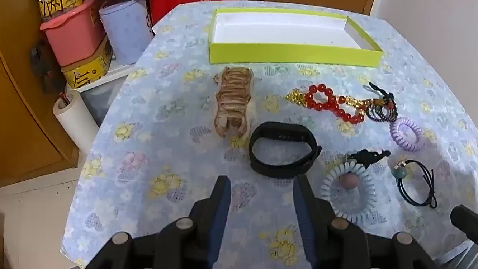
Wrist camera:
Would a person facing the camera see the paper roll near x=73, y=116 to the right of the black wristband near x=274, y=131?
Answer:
Yes.
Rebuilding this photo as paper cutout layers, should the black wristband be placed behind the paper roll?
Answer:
No.
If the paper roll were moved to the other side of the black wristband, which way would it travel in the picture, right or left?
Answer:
Right.
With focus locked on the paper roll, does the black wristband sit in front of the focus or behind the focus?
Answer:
In front of the focus.
